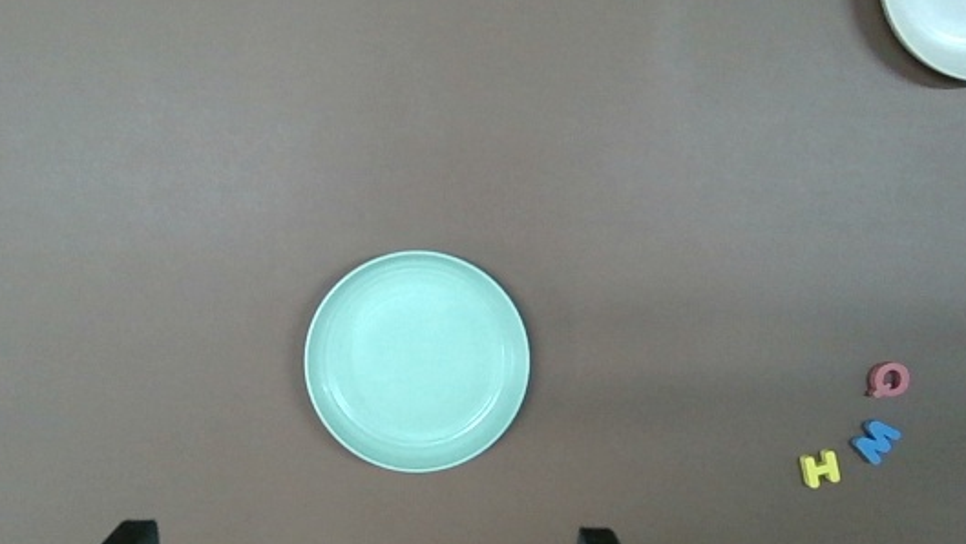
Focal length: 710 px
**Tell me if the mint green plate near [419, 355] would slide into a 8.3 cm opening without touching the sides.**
no

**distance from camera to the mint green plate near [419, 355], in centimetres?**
65.0 cm

